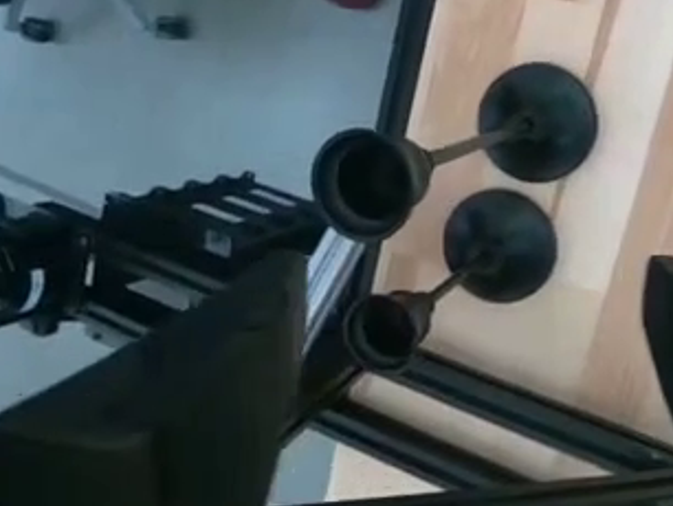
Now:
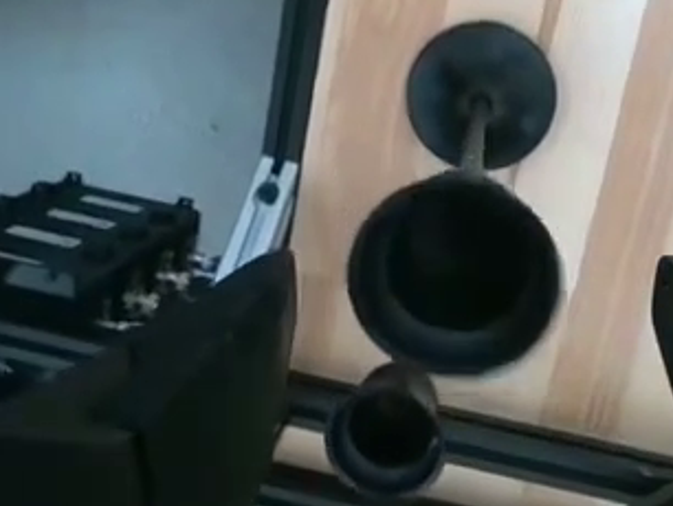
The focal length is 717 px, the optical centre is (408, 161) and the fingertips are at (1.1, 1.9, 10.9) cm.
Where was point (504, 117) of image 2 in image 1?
[543, 136]
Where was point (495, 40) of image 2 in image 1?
[549, 77]
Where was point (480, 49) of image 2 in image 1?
[536, 84]
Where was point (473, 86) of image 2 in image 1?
[524, 111]
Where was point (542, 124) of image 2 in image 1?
[582, 146]
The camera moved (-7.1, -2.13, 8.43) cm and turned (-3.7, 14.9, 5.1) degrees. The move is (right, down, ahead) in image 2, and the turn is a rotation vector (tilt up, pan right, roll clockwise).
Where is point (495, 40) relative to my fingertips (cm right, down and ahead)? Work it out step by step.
Match in image 1: (549, 77)
Lens distortion: small
Corrected for the turn = (549, 77) rotated by (3.7, -14.9, -5.1) degrees = (351, 27)
Parallax in x = 351 - 495 = -144 px
Pixels from centre = 351 - 408 = -57 px
Depth = (focal length × move right - pixels from centre × move ahead) / parallax = (717 × (-7.1) - (-57) × 8.43) / (-144) = (-5090.7 - (-480.51)) / (-144) = -4610.19 / (-144) = 32.0 cm
Right of the camera = (x - centre x) × depth / focal length = (495 - 408) × 32.0 / 717 = 3.9 cm
Down from the camera = (y - centre y) × depth / focal length = (40 - 161) × 32.0 / 717 = -5.4 cm
Offset = (right, down, depth) - fingertips = (3.9, -5.4, 32.0) - (1.1, 1.9, 10.9) = (2.8, -7.3, 21.1) cm
Between the fingers? no
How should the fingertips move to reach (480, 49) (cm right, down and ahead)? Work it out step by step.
Match in image 1: (536, 84)
Lens distortion: small
Corrected for the turn = (536, 84) rotated by (3.7, -14.9, -5.1) degrees = (339, 35)
Parallax in x = 339 - 480 = -141 px
Pixels from centre = 339 - 408 = -69 px
Depth = (focal length × move right - pixels from centre × move ahead) / parallax = (717 × (-7.1) - (-69) × 8.43) / (-141) = (-5090.7 - (-581.67)) / (-141) = -4509.03 / (-141) = 32.0 cm
Right of the camera = (x - centre x) × depth / focal length = (480 - 408) × 32.0 / 717 = 3.2 cm
Down from the camera = (y - centre y) × depth / focal length = (49 - 161) × 32.0 / 717 = -5.0 cm
Offset = (right, down, depth) - fingertips = (3.2, -5.0, 32.0) - (1.1, 1.9, 10.9) = (2.1, -6.9, 21.1) cm
Between the fingers? no
